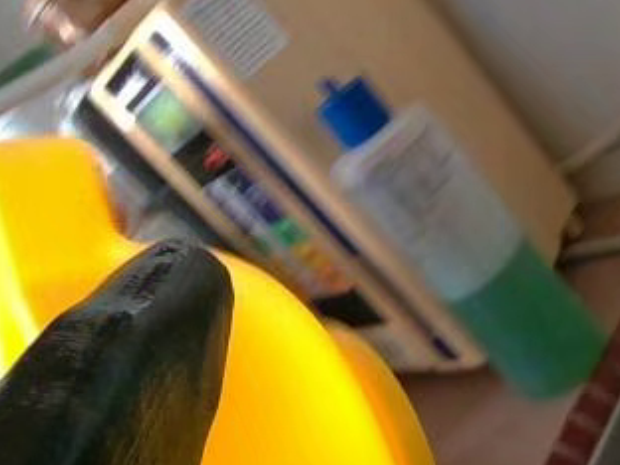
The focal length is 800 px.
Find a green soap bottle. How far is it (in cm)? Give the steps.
Location: (454, 255)
Edges: (412, 273), (503, 202)
Size in pixels = sqrt((503 - 412)^2 + (273 - 202)^2) = 115 px
True size: about 5.9 cm
Distance from the camera = focal length * true size / size in pixels = 800 * 5.9 / 115 = 41.0 cm
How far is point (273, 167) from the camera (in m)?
0.435
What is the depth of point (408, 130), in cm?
38.4
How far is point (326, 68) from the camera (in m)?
0.437
